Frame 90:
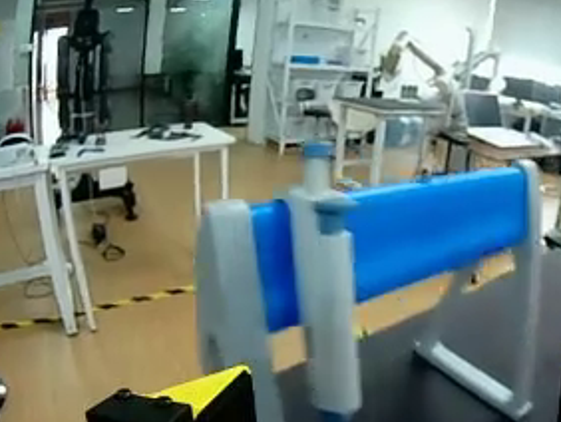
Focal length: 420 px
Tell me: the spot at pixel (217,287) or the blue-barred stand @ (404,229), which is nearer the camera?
spot at pixel (217,287)

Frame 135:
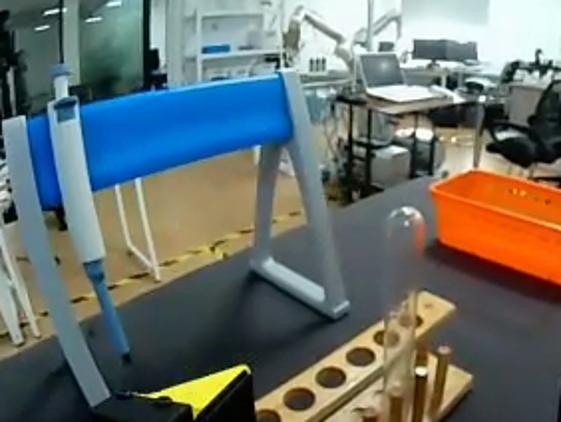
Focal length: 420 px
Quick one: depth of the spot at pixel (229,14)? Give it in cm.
448.3

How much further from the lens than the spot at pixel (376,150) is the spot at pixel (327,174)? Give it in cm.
43.8

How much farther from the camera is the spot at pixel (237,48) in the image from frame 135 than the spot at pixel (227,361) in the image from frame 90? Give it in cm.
461.3

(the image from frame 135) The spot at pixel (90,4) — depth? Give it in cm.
487.3

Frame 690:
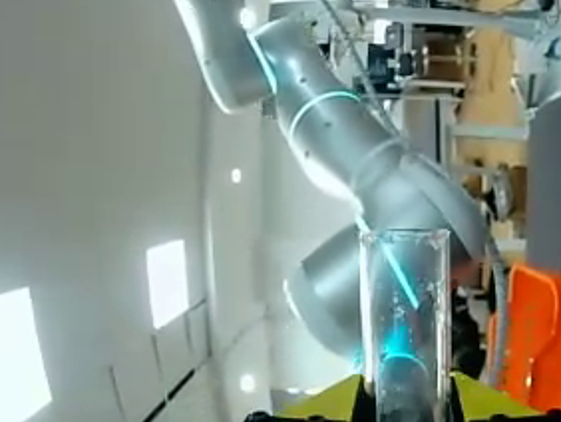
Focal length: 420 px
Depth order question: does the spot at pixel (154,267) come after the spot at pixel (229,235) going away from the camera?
Nope.

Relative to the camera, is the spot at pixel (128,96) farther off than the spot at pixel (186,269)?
Nope.

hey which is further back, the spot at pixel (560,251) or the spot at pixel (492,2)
spot at pixel (492,2)

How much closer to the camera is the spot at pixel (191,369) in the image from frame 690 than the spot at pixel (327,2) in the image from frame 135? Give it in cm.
181.1

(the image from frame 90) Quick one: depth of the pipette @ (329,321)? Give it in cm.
20.6

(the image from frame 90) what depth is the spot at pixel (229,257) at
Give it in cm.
20.6

